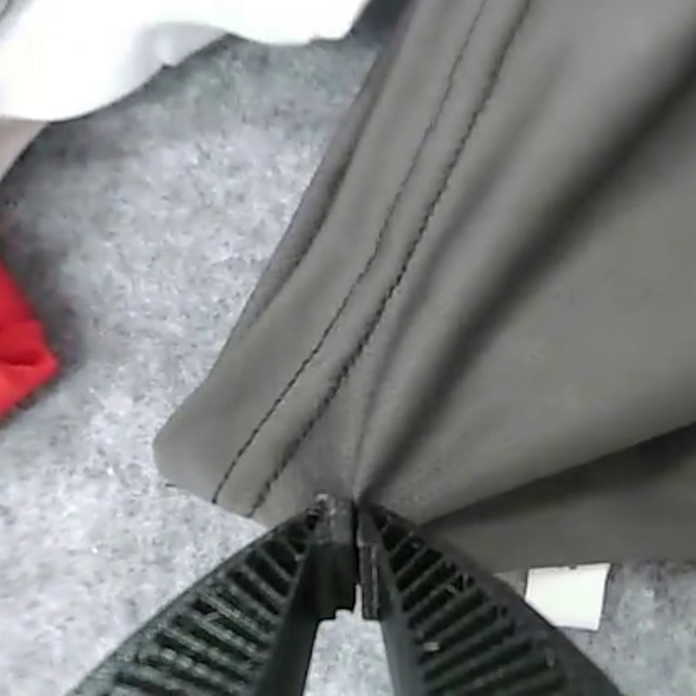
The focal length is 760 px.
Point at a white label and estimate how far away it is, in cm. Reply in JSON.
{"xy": [564, 593], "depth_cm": 14.5}
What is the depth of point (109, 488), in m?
0.156
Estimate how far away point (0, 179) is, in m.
0.158
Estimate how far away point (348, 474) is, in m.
0.136
